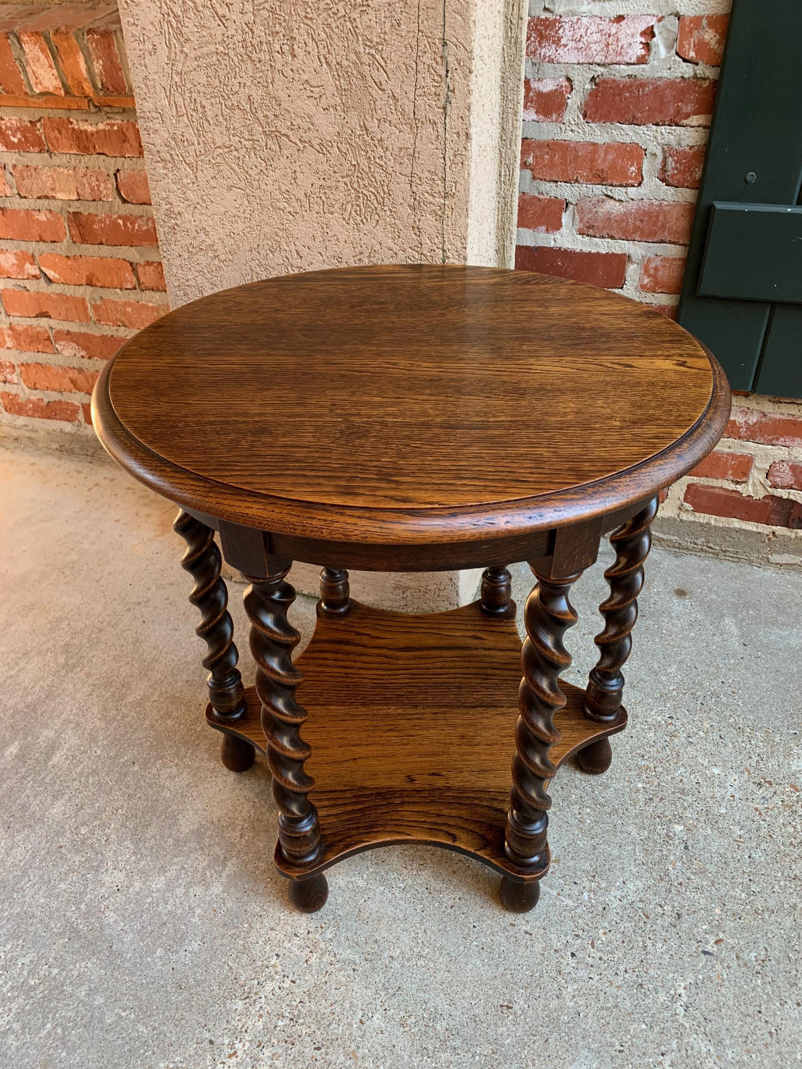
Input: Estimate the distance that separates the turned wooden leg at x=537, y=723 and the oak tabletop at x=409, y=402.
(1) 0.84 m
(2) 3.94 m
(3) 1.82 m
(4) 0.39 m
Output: 4
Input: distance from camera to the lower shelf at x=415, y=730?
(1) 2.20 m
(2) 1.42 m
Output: 2
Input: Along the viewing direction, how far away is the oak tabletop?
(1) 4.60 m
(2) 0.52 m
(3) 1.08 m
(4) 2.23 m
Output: 3
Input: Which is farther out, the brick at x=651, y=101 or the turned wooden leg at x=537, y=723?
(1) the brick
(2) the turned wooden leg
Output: 1
